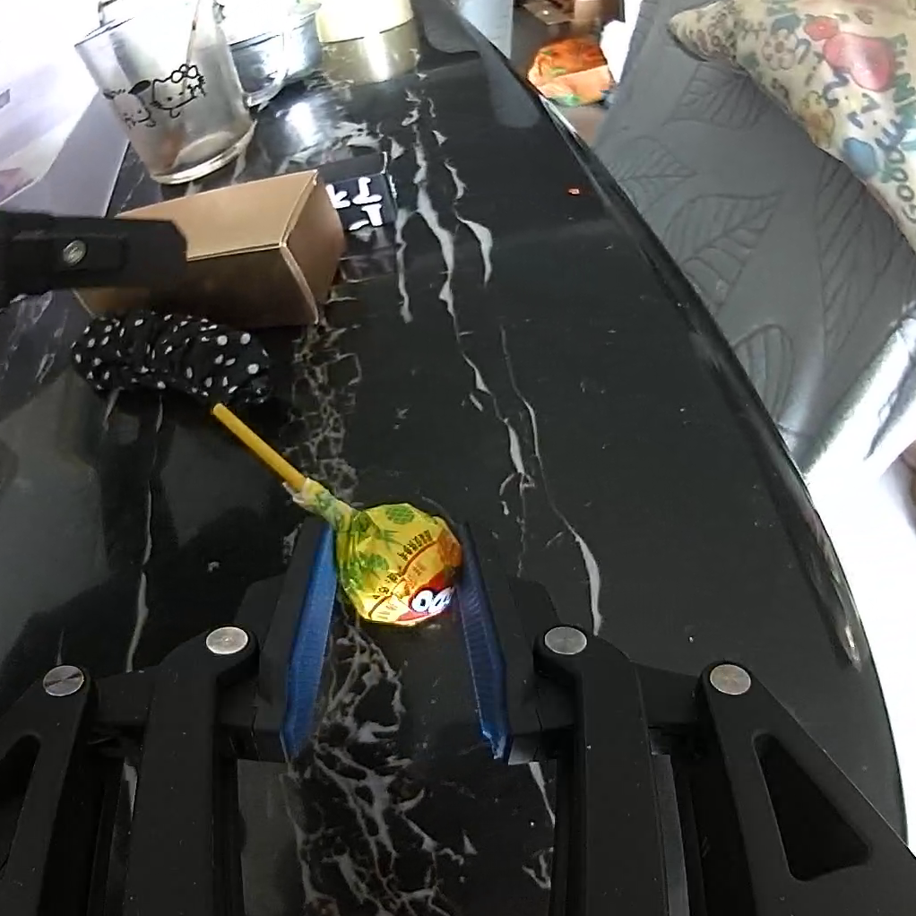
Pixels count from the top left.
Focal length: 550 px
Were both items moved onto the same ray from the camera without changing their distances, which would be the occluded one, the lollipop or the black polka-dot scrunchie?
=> the black polka-dot scrunchie
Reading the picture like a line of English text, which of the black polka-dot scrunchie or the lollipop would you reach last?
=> the lollipop
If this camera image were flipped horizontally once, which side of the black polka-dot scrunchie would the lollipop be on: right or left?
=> left
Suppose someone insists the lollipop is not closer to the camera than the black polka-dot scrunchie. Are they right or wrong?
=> wrong
